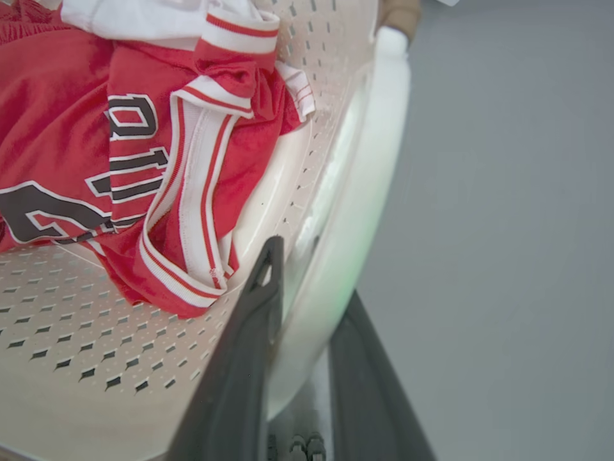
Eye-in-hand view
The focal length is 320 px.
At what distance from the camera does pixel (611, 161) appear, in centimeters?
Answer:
~42.5 cm
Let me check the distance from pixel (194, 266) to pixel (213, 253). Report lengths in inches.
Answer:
~0.7 in
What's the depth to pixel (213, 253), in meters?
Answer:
~0.225 m
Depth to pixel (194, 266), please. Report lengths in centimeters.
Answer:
~22.1 cm
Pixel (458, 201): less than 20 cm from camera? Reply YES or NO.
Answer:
NO
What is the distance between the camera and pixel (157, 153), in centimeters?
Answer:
~20.4 cm
